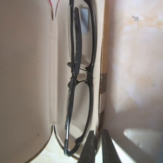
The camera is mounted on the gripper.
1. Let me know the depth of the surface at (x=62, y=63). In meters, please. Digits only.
0.134
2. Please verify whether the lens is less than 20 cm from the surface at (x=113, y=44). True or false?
true
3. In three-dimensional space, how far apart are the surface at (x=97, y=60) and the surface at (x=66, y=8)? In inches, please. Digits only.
2.9
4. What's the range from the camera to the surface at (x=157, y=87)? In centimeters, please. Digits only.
6.8
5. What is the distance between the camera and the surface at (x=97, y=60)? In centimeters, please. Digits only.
9.2
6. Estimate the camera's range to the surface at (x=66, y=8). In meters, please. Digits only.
0.121
